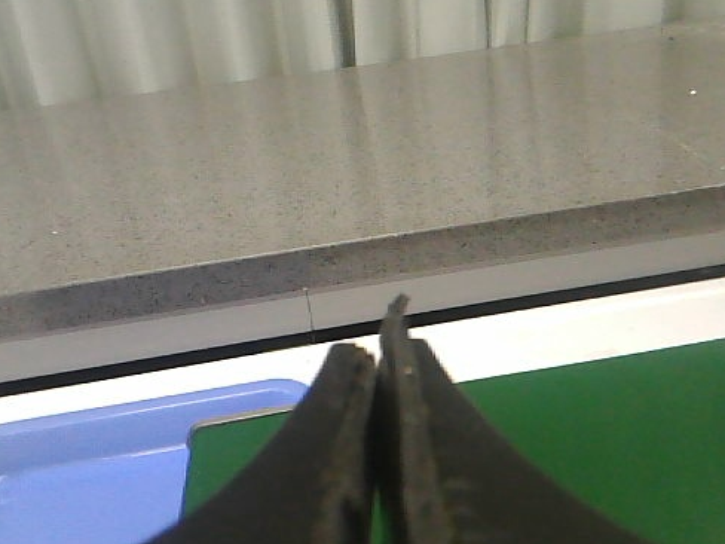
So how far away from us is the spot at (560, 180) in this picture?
Approximately 662 millimeters.

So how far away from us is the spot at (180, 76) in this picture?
Approximately 1185 millimeters.

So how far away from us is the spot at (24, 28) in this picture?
Approximately 1084 millimeters.

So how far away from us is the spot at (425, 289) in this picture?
Approximately 633 millimeters.

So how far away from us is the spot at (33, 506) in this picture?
Approximately 513 millimeters.

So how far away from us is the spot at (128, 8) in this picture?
Approximately 1091 millimeters.

